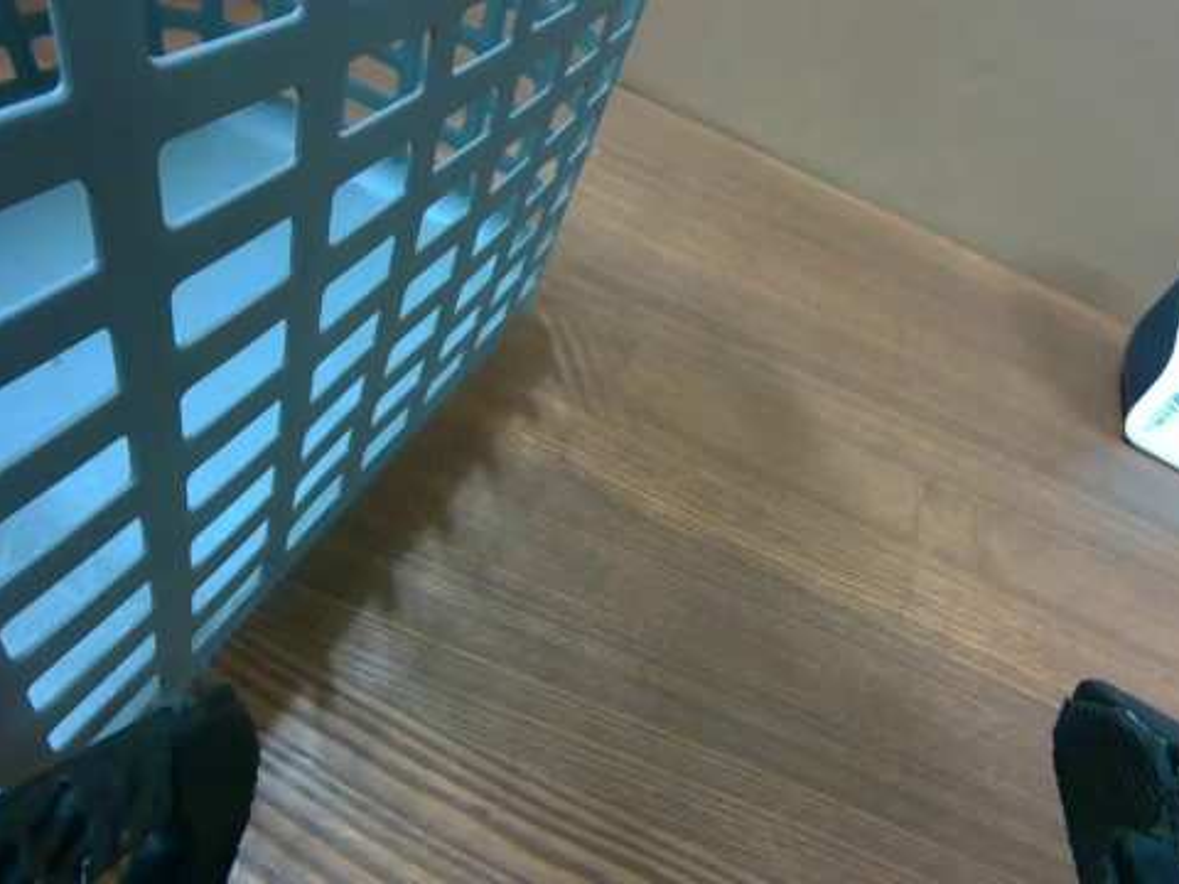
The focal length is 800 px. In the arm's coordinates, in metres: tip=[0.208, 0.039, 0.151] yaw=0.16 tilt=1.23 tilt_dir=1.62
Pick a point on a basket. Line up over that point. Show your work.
Basket: pixel (126, 195)
Spot straight below the gripper: below the image
Offset right in the image ≈ -0.074 m
Offset up in the image ≈ 0.044 m
Image right, in the arm's axes = (cos(yaw), sin(yaw)) = (cos(0.16), sin(0.16)) = (0.987, 0.159)
Image up, in the arm's axes = (-sin(yaw), cos(yaw)) = (-0.159, 0.987)
Move = offset right × image right + offset up × image up = -0.074 × (0.987, 0.159) + 0.044 × (-0.159, 0.987) = (-0.080, 0.032) m
Target = tip + move = (0.208, 0.039) + (-0.080, 0.032) = (0.128, 0.071) m
Length of the move = √((-0.080)² + 0.032²) = 0.086 m
Already lined up (within 0.02 m)? 0.086 ≥ 0.02, so no
